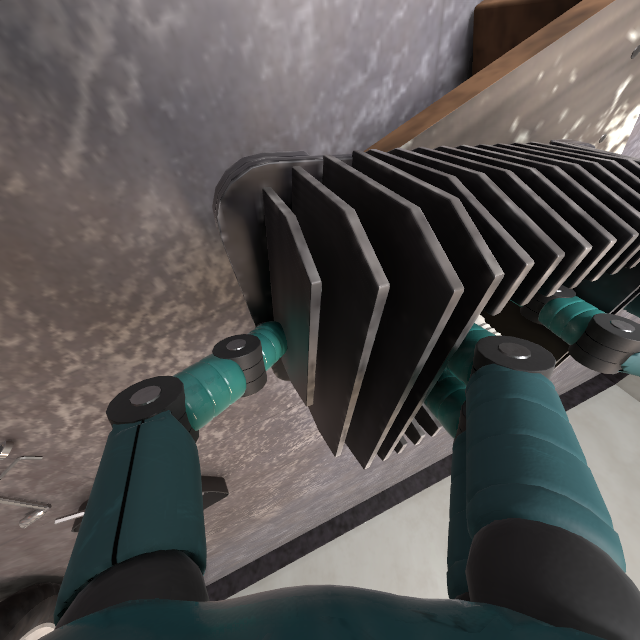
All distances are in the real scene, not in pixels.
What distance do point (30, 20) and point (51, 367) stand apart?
0.284 metres

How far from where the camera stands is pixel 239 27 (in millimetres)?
175

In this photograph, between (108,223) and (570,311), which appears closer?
(570,311)

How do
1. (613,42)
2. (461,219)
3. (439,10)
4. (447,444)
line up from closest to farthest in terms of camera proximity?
1. (461,219)
2. (613,42)
3. (439,10)
4. (447,444)

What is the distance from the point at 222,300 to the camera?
12.21 inches

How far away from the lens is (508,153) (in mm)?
115

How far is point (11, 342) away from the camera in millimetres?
252

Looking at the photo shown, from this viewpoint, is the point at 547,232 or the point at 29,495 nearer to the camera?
the point at 547,232

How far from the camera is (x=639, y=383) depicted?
1788 millimetres

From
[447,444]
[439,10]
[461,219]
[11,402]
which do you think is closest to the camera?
[461,219]

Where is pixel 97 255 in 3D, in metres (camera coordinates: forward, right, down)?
(0.231, -0.191, -0.056)

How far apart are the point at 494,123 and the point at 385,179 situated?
5.03 inches

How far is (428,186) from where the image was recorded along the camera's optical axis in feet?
0.239

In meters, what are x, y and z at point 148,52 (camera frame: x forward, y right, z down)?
(0.168, -0.107, -0.167)

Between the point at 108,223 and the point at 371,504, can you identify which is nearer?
the point at 108,223

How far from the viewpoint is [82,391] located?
32.0 cm

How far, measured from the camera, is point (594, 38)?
14.6 centimetres

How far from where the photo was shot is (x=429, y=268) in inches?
2.46

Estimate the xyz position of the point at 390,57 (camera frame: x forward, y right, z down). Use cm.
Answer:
(21.7, 5.7, -21.2)

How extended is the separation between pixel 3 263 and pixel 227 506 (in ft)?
2.738

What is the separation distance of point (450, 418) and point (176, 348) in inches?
12.88

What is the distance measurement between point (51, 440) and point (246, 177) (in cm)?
46.9

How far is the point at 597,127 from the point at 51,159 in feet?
1.244
